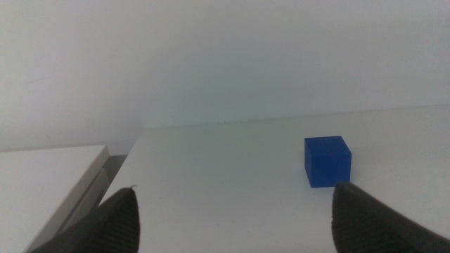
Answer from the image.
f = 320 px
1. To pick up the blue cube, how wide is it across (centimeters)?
Approximately 5.8 cm
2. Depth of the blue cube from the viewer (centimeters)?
Approximately 39.9 cm
